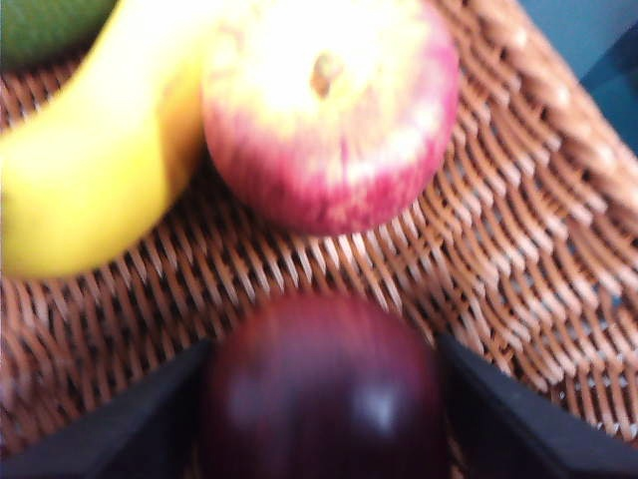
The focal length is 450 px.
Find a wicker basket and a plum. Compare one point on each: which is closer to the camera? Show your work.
Wicker basket: at (518, 230), depth ~ 13.7 cm
Plum: at (324, 390), depth ~ 8.5 cm
Comparison: 8.5 < 13.7
Answer: plum
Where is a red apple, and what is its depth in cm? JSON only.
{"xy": [329, 111], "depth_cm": 10.3}
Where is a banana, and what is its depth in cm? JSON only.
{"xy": [101, 170], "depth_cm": 10.5}
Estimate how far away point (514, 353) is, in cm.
15.1
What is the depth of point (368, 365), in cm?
8.8
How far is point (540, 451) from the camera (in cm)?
7.3
